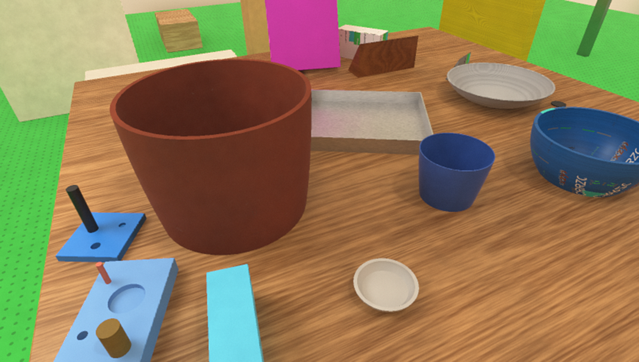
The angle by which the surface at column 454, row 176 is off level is 84 degrees.
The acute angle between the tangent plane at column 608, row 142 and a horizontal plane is 68 degrees.
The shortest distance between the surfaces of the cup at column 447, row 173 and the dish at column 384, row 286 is 106 millimetres.
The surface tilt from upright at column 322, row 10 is 20 degrees.
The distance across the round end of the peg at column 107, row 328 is 16 millimetres.
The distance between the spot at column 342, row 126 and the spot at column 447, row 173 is 240 millimetres.
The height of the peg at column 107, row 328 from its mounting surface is 27 millimetres.
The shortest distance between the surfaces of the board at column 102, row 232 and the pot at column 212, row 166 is 17 millimetres.
